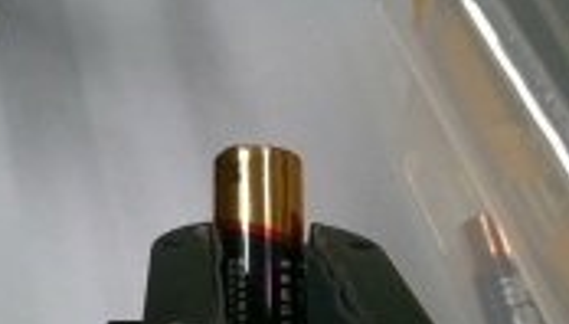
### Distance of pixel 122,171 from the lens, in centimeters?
The depth is 33.3 cm.

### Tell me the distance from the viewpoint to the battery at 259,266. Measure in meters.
That's 0.094 m.

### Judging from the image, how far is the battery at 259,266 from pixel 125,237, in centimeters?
Just about 23.1 cm.

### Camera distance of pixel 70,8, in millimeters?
Maybe 387 mm.

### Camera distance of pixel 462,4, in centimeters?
About 12.8 cm.

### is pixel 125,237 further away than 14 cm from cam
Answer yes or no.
Yes.

